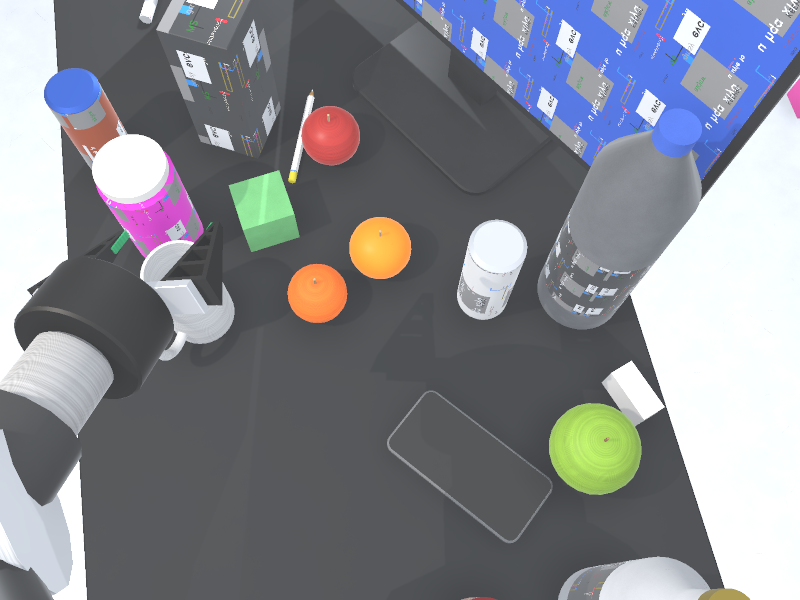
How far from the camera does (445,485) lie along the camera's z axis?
759mm

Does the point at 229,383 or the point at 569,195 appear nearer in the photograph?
the point at 229,383

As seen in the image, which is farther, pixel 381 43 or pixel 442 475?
pixel 381 43

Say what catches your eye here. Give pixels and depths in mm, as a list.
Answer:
- can (490, 268): 706 mm
- phone (470, 466): 766 mm

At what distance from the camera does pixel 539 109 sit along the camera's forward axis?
2.632 ft

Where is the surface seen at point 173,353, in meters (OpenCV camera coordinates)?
(-0.220, 0.052, 0.771)

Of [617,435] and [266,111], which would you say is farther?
[266,111]

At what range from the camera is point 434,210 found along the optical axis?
87.3cm

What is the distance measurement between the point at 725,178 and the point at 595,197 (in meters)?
1.238

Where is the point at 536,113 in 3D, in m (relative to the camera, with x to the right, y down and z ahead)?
(0.140, -0.191, 0.811)

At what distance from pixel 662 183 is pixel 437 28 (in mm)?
374

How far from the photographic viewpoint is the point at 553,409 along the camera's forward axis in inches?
31.34

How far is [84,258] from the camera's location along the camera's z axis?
44.5 centimetres

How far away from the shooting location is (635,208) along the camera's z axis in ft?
1.963

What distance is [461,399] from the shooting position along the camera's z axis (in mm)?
798

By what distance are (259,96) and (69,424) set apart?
51.0 cm

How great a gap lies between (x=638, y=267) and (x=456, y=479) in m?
0.264

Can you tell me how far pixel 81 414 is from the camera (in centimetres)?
41.7
